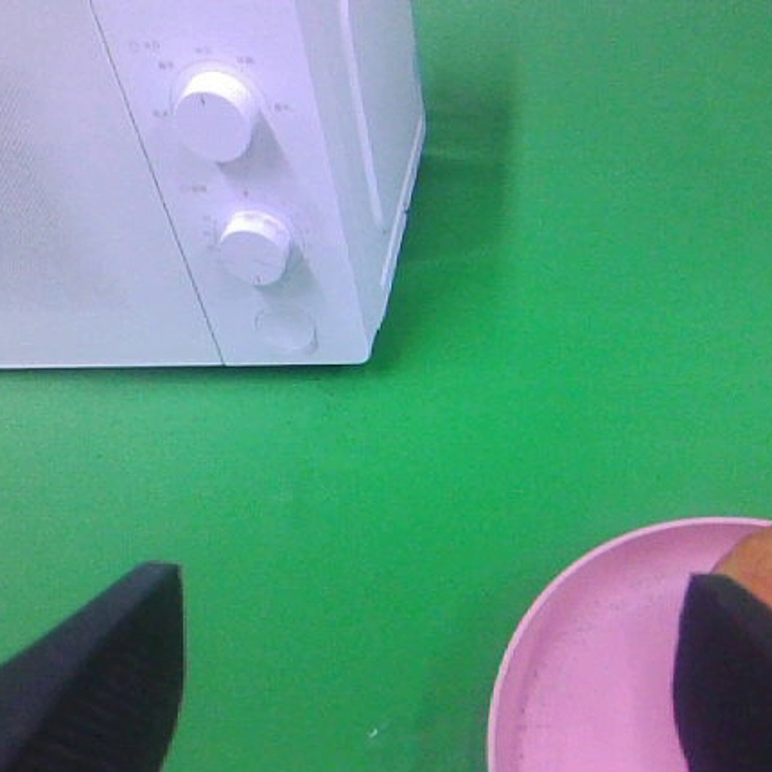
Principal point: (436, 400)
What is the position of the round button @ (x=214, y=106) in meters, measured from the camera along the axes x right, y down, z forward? (-0.102, -0.133, 0.414)
